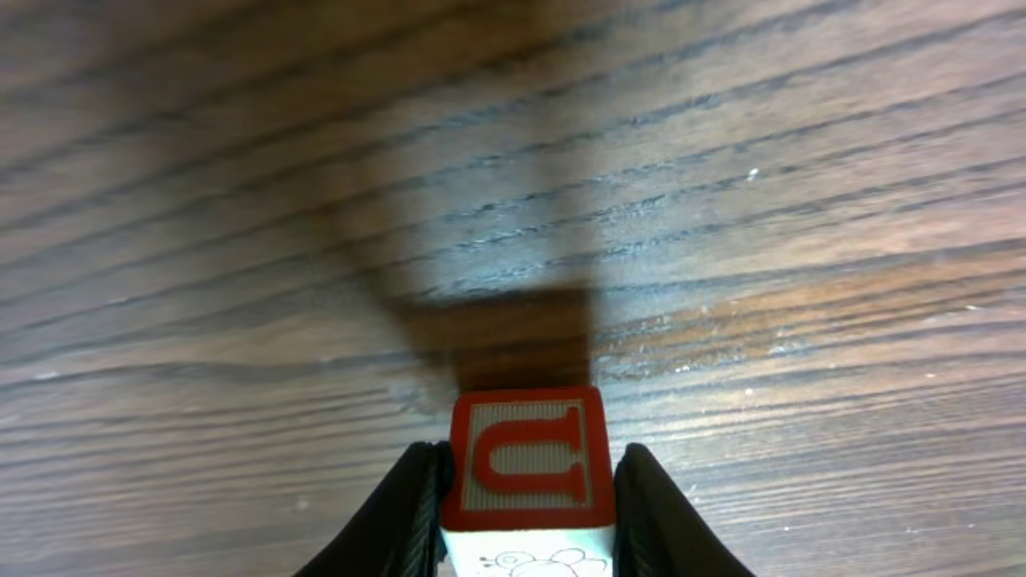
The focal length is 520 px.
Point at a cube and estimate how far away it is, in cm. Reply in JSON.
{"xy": [529, 507], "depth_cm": 8.6}
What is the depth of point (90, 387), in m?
0.10
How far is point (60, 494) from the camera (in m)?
0.13
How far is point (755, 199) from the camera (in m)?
0.08
